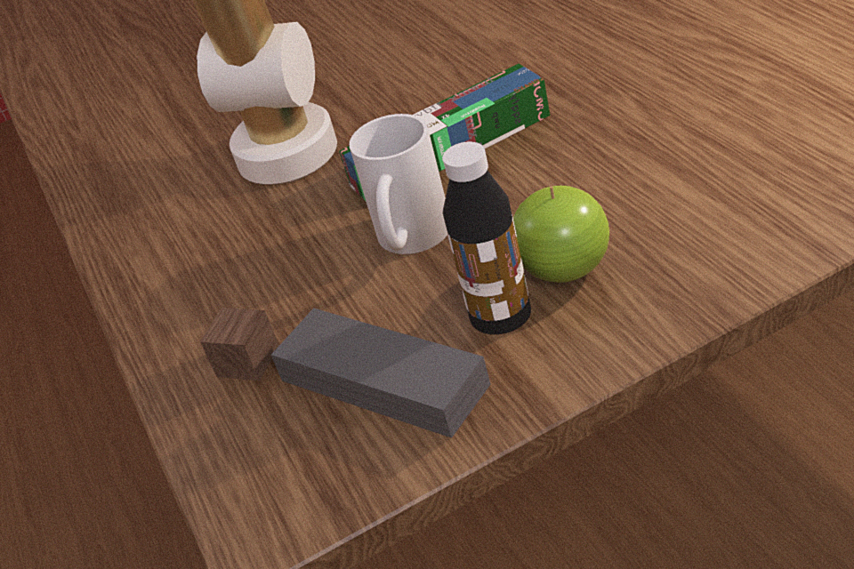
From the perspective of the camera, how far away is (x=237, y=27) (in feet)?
3.252

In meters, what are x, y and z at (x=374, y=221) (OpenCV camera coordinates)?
(-0.045, -0.054, 0.956)

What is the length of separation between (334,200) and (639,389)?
0.377 meters

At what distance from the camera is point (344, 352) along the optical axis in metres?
0.836

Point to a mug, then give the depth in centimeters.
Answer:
[400, 182], 91.1 centimeters

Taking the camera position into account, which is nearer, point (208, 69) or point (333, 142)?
point (208, 69)

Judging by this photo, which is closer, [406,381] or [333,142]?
[406,381]

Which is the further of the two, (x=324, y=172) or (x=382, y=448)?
(x=324, y=172)

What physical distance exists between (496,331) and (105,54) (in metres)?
0.783

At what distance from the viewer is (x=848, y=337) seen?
1838mm

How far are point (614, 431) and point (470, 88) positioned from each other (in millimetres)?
880

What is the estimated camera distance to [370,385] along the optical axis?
80.3cm

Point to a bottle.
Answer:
(484, 243)

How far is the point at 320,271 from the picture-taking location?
967 millimetres

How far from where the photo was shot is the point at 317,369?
82.8cm

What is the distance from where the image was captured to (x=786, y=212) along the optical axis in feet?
2.935

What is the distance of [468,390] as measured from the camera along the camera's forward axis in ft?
2.601

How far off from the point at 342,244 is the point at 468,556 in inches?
32.32

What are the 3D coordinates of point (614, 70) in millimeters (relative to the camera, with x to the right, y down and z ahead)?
(187, -214, 1115)
